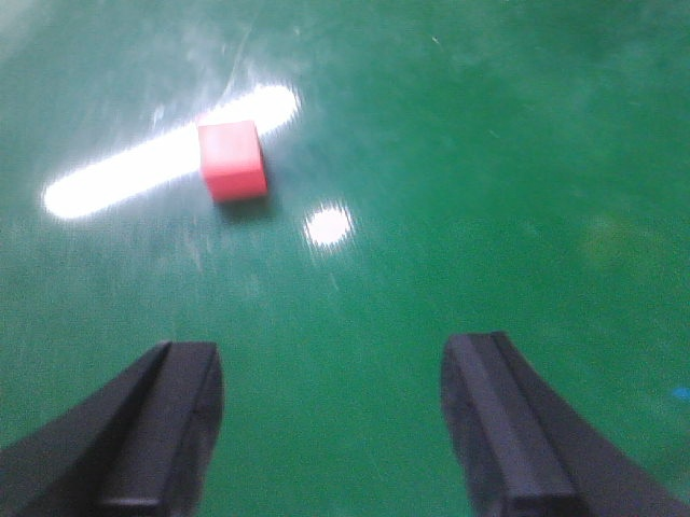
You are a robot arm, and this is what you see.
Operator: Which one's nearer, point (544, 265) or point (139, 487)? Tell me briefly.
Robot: Point (139, 487) is closer to the camera.
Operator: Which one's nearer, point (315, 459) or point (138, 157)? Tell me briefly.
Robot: Point (315, 459) is closer to the camera.
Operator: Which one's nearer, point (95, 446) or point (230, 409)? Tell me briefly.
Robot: Point (95, 446) is closer to the camera.
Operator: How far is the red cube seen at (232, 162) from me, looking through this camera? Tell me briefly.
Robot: Its depth is about 31.8 centimeters.
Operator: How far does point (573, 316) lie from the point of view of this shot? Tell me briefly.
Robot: Roughly 31.2 centimeters from the viewpoint.
